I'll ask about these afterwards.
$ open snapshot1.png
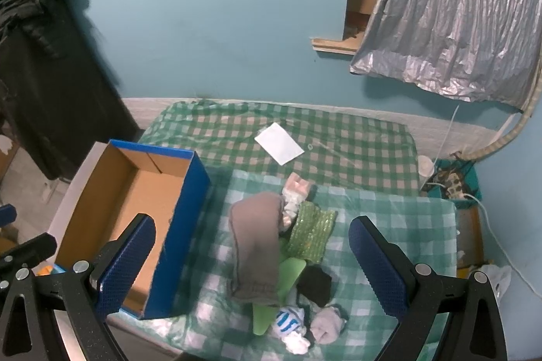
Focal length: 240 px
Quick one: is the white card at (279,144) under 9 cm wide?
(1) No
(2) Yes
(1)
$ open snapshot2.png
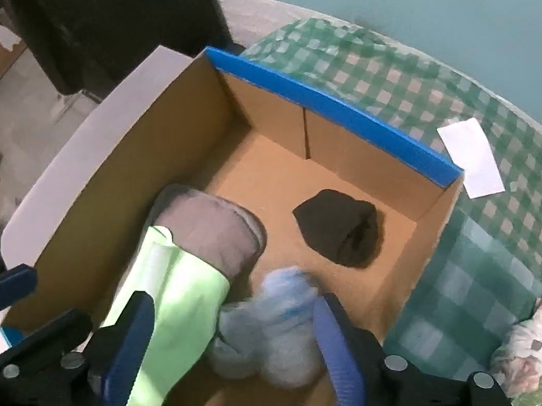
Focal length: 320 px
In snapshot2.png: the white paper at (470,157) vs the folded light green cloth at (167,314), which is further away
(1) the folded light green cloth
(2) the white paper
(2)
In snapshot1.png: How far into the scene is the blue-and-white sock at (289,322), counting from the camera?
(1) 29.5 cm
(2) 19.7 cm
(1)
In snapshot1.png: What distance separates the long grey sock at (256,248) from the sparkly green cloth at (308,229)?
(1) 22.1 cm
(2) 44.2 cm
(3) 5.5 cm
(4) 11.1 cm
(4)
